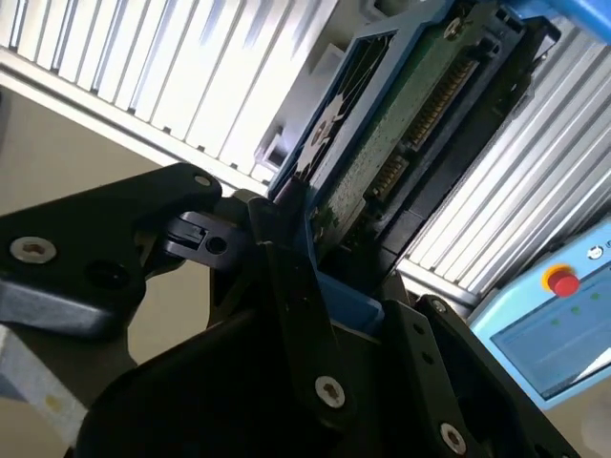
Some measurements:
Query: What distance separates the surface at (454, 145) from the camera?
Result: 10.5 centimetres
Query: Can you tell me whether the surface at (347, 333) or the surface at (153, 77) is closer to the camera?
Result: the surface at (347, 333)
Query: Judge whether the surface at (225, 325) lies more than 10 centimetres away from the camera. Reply YES or NO.
Result: NO
Query: Estimate the camera's range to the surface at (490, 377).
Result: 9.7 centimetres
Query: How far into the scene is the surface at (212, 436), counting from the camera?
Result: 5.9 centimetres
